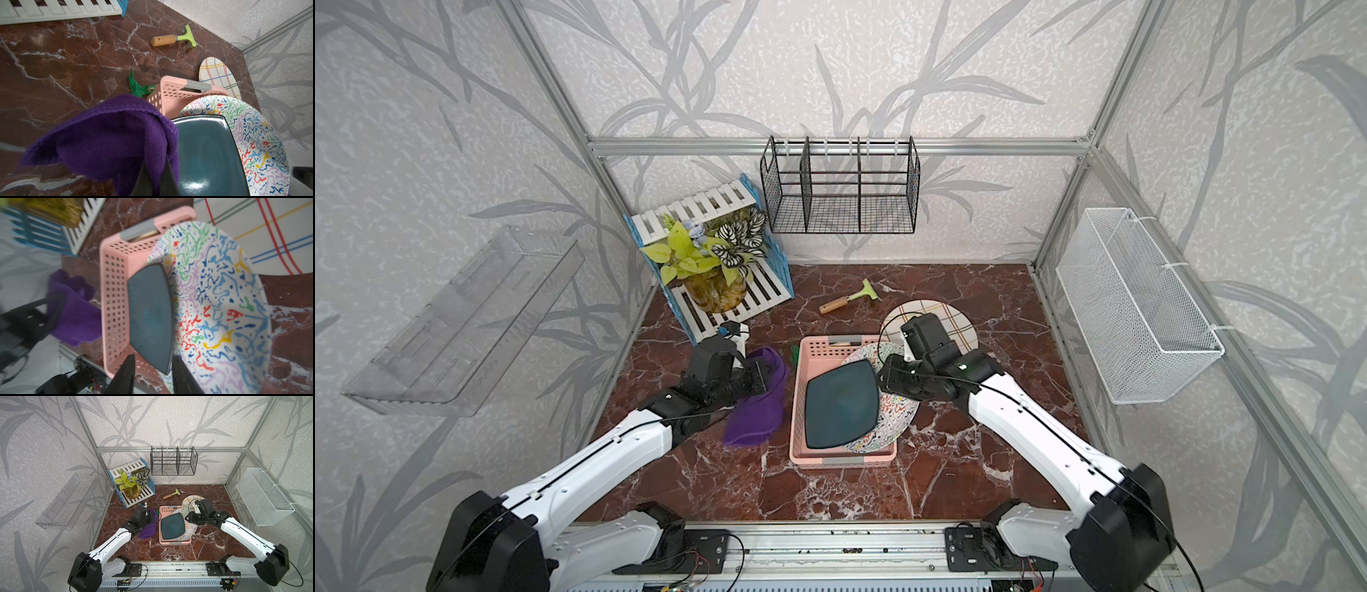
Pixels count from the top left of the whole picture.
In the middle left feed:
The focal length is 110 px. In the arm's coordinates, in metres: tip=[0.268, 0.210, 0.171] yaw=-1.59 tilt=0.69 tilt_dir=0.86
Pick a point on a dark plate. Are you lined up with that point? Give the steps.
Dark plate: pixel (149, 313)
Going straight down, the gripper lands at: (182, 331)
Error right in the image ≈ -0.080 m
Error up in the image ≈ 0.011 m
Image right, in the arm's axes = (cos(yaw), sin(yaw)) = (cos(-1.59), sin(-1.59)) = (-0.019, -1.000)
Image up, in the arm's axes = (-sin(yaw), cos(yaw)) = (1.000, -0.019)
Move = error right × image right + error up × image up = -0.080 × (-0.019, -1.000) + 0.011 × (1.000, -0.019) = (0.013, 0.080) m
Goal = tip + move = (0.268, 0.210) + (0.013, 0.080) = (0.281, 0.290) m
Length of the move = √(0.013² + 0.080²) = 0.081 m
Lined up (within 0.02 m)? 0.081 ≥ 0.02, so no
